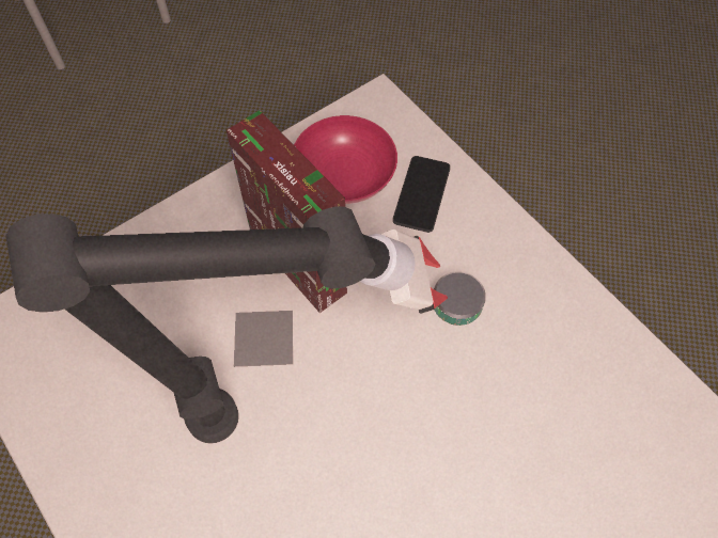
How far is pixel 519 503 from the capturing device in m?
1.054

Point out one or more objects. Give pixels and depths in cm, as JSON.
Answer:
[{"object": "box", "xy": [281, 191], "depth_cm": 97.5}, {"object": "tile", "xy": [263, 338], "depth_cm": 117.1}, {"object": "phone", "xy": [421, 193], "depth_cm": 130.2}, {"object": "bowl", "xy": [350, 155], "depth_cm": 134.6}]

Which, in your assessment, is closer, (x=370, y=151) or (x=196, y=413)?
(x=196, y=413)

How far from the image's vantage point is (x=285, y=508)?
104.8 centimetres

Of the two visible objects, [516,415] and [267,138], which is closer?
[267,138]

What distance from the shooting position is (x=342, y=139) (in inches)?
53.13

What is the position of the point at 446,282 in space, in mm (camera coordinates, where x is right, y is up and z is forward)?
(142, -22, 1186)

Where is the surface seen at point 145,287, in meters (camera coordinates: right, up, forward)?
(-0.357, -0.031, 1.218)

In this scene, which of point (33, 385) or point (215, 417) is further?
point (33, 385)

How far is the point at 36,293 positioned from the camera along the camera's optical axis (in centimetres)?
61.4

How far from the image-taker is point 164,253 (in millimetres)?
663

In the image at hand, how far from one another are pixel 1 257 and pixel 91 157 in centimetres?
39.4

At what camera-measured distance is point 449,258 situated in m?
1.248

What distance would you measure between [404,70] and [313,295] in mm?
1395

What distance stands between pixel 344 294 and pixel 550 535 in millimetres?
481

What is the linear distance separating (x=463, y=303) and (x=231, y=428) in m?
0.410

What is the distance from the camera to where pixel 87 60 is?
7.775 feet

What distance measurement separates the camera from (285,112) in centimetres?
226.9
